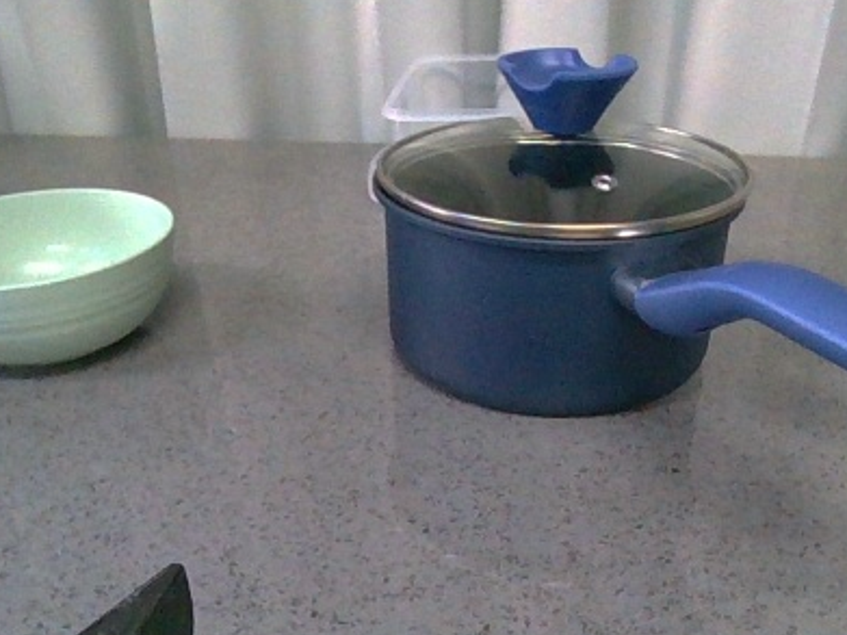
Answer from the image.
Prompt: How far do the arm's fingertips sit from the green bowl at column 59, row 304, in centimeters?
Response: 34.4

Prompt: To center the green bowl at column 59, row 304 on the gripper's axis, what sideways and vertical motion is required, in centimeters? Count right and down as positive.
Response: -18.7, 8.7

